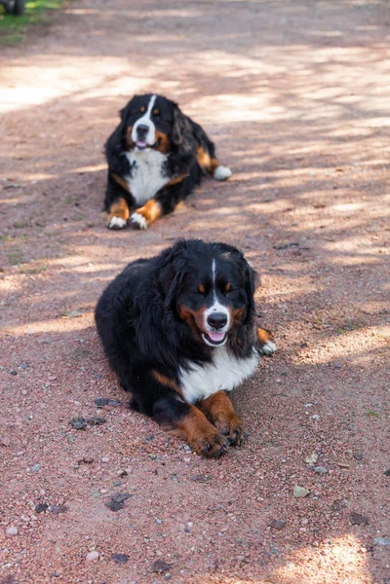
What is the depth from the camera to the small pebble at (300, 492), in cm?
389.6
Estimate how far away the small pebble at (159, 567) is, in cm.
337.9
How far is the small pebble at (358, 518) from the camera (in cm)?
367.4
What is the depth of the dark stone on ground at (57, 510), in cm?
375.6
